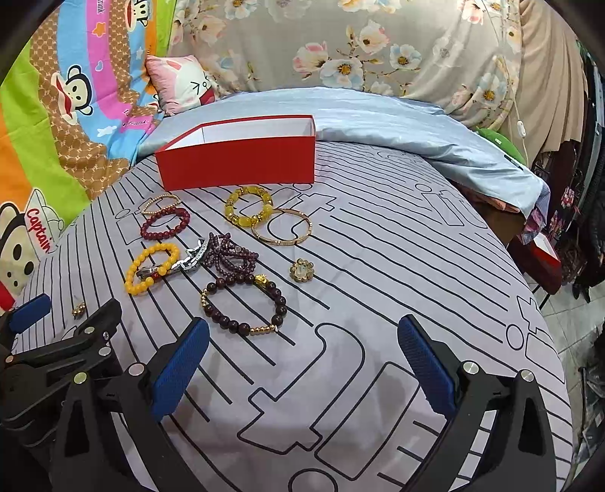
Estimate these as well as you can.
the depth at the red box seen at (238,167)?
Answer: 28.6 cm
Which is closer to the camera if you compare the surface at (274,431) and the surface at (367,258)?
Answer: the surface at (274,431)
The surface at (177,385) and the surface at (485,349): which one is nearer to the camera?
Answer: the surface at (177,385)
